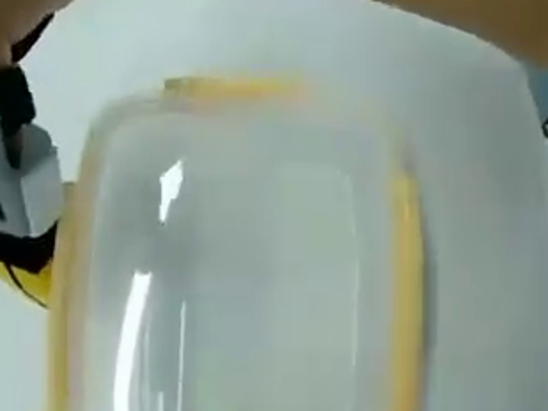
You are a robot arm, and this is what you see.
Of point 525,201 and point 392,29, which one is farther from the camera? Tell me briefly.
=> In this photo, of point 392,29 and point 525,201, the more distant one is point 392,29.
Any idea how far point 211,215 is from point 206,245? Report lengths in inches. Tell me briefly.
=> The direct distance between point 211,215 and point 206,245 works out to 0.6 inches.
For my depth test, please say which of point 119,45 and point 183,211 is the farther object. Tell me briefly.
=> Of point 119,45 and point 183,211, the one farther from the camera is point 119,45.
